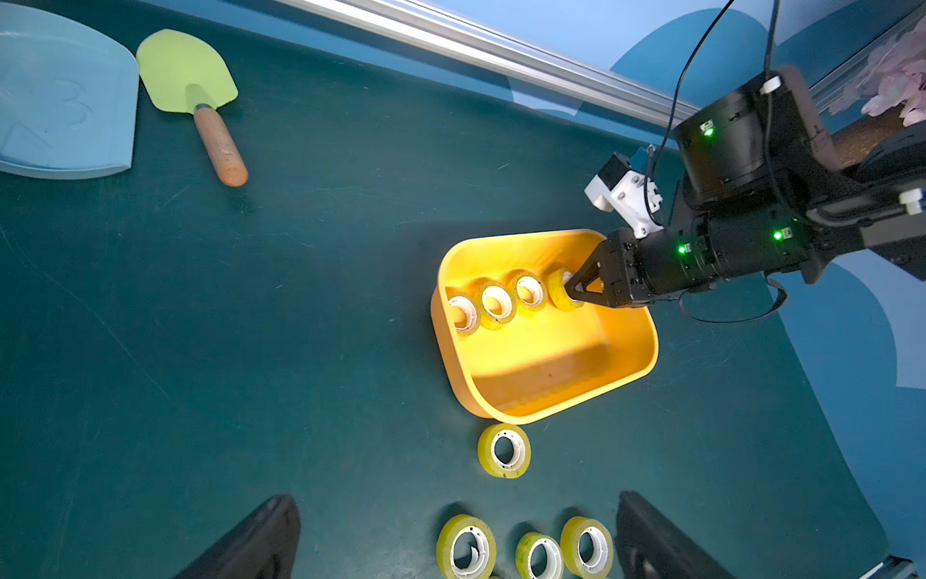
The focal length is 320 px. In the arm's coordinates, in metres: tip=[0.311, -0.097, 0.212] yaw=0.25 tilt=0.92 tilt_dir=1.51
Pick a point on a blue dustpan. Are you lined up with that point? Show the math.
Blue dustpan: at (75, 119)
Where the gripper would land if lowered straight down: (368, 465)
Offset right in the image ≈ -0.258 m
Offset up in the image ≈ 0.247 m
Image right, in the arm's axes = (cos(yaw), sin(yaw)) = (cos(0.25), sin(0.25)) = (0.969, 0.247)
Image up, in the arm's axes = (-sin(yaw), cos(yaw)) = (-0.247, 0.969)
Move = offset right × image right + offset up × image up = -0.258 × (0.969, 0.247) + 0.247 × (-0.247, 0.969) = (-0.311, 0.176) m
Goal = tip + move = (0.311, -0.097) + (-0.311, 0.176) = (0.000, 0.079) m
Length of the move = √((-0.311)² + 0.176²) = 0.357 m
Lined up (within 0.02 m)? 0.357 ≥ 0.02, so no
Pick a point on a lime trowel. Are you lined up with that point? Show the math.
Lime trowel: at (184, 73)
Where the gripper would land if lowered straight down: (368, 465)
Offset right in the image ≈ -0.203 m
Offset up in the image ≈ 0.323 m
Image right, in the arm's axes = (cos(yaw), sin(yaw)) = (cos(0.25), sin(0.25)) = (0.969, 0.247)
Image up, in the arm's axes = (-sin(yaw), cos(yaw)) = (-0.247, 0.969)
Move = offset right × image right + offset up × image up = -0.203 × (0.969, 0.247) + 0.323 × (-0.247, 0.969) = (-0.276, 0.263) m
Goal = tip + move = (0.311, -0.097) + (-0.276, 0.263) = (0.035, 0.166) m
Length of the move = √((-0.276)² + 0.263²) = 0.381 m
Lined up (within 0.02 m)? 0.381 ≥ 0.02, so no
